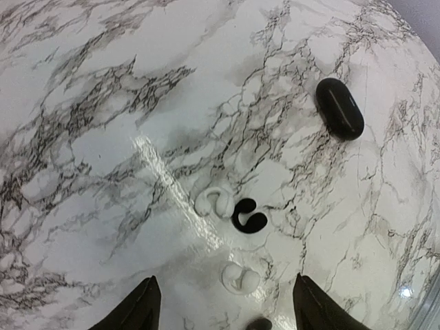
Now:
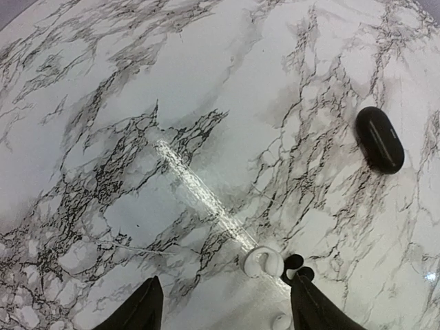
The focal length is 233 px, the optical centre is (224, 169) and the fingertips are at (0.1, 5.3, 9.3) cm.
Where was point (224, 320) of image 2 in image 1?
[172, 261]
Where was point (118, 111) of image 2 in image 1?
[101, 62]
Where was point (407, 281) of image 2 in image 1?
[373, 254]
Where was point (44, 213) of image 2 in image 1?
[17, 144]
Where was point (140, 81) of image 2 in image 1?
[124, 40]
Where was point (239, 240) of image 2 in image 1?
[192, 178]
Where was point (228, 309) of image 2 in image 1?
[177, 249]
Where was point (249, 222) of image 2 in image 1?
[204, 162]
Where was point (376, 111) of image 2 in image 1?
[336, 83]
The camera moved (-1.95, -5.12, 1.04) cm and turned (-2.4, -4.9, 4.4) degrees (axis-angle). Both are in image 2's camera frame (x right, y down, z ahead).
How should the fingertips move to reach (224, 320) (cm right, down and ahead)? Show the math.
Same point in image 1: (172, 261)
Lens distortion: too large to triangulate
Estimated depth: about 15.0 cm
Right of the camera: about 0.0 cm
Down from the camera: about 11.3 cm
From the fingertips = (right, down, depth) - fingertips = (0.0, 11.3, 15.0) - (0.1, 5.3, 9.3) = (-0.1, 6.0, 5.7) cm
Would the fingertips close on that exact spot? no
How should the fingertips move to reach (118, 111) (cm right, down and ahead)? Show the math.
Same point in image 1: (101, 62)
Lens distortion: too large to triangulate
Estimated depth: about 17.3 cm
Right of the camera: about -8.7 cm
Down from the camera: about -4.7 cm
From the fingertips = (right, down, depth) - fingertips = (-8.7, -4.7, 17.3) - (0.1, 5.3, 9.3) = (-8.8, -10.0, 8.0) cm
Would the fingertips close on that exact spot? no
